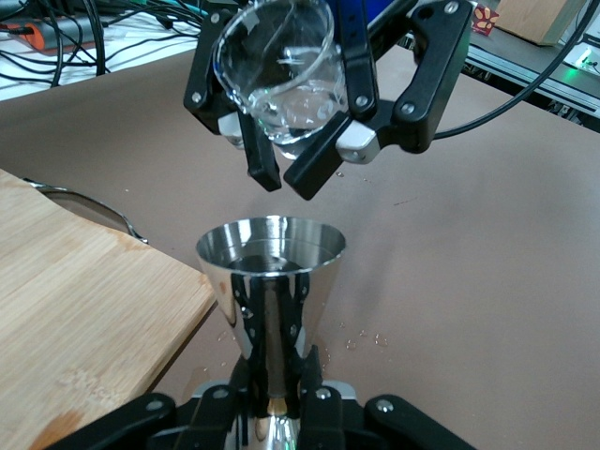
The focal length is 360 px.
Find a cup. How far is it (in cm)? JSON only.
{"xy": [277, 58], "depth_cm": 16.4}
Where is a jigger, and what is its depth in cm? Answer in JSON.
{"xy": [284, 280], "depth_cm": 9.2}
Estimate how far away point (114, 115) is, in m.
0.388
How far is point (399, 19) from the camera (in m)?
0.179
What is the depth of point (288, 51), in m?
0.164
